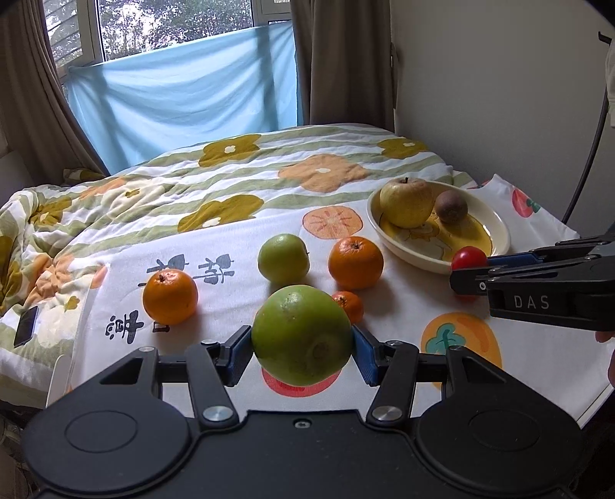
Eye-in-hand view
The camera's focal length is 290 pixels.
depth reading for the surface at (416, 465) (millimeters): 44
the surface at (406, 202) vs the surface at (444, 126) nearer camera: surface at (406, 202)
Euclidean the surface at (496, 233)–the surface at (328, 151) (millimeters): 832
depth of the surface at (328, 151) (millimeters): 1035
